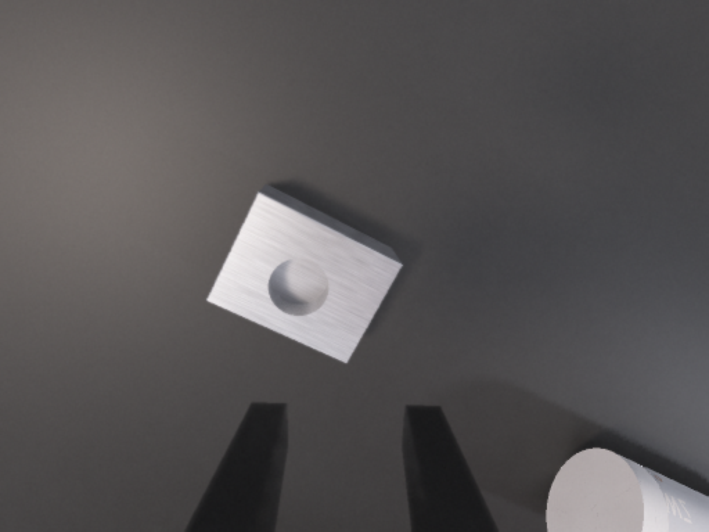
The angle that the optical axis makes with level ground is 74 deg.
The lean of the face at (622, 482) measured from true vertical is 0 deg.
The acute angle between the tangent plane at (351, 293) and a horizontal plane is 0 deg.
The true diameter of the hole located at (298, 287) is 1.0 inches.
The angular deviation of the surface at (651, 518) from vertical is 50 deg.
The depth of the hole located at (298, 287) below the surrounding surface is 0.6 inches.
